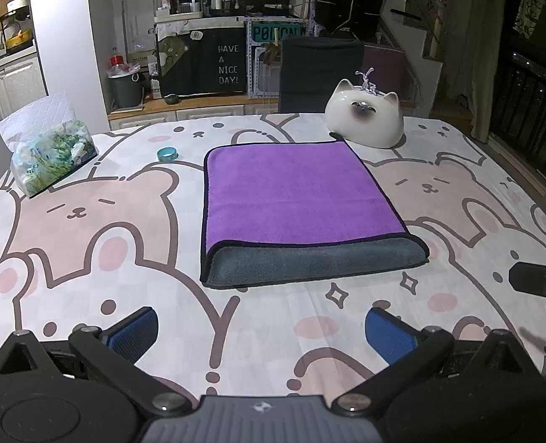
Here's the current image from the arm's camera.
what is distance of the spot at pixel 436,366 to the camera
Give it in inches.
3in
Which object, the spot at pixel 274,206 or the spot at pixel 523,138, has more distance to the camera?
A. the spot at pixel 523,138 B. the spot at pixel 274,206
A
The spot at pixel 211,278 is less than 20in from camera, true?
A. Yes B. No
A
